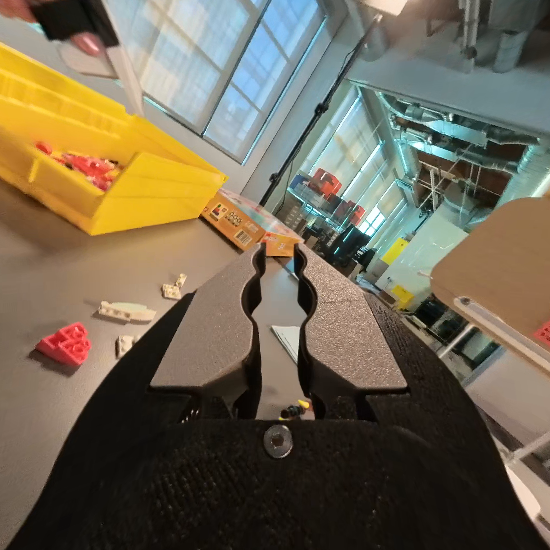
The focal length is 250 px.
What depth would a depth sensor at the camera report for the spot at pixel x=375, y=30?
I'd estimate 8.6 feet.

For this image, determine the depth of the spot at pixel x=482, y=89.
Maybe 7.5 feet.

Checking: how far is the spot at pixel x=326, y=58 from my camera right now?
Its depth is about 10.4 feet.

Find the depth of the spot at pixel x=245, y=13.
About 8.2 feet from the camera.

